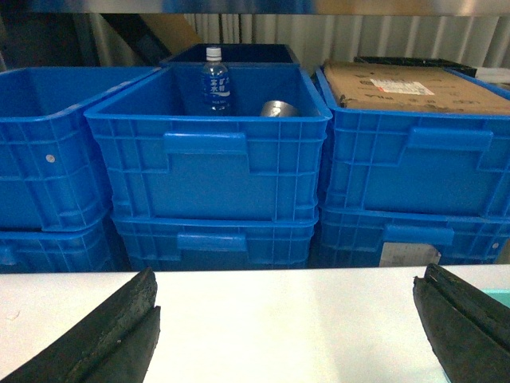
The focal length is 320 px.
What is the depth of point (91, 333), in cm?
7.2
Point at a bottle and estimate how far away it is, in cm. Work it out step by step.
Location: (215, 77)
Opposite edges: (202, 82), (229, 80)
Apparent size = sqrt((229 - 202)^2 + (82 - 80)^2) = 27 px
Actual size: about 5.7 cm
Depth = focal length * actual size / apparent size = 320 * 5.7 / 27 = 67.6 cm
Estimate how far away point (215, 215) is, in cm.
46.9
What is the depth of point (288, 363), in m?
0.341
